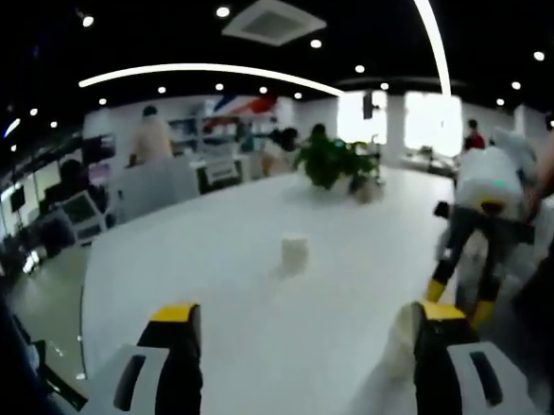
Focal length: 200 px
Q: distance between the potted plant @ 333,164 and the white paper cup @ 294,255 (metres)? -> 0.52m
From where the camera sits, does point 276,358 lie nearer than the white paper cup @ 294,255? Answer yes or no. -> yes
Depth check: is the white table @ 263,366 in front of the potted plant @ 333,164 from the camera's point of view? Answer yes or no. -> yes
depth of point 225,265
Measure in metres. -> 0.48m
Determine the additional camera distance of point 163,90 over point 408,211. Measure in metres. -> 3.07m
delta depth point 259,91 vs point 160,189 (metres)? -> 4.42m
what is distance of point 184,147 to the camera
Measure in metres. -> 4.51m
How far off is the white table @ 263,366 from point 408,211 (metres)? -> 0.79m
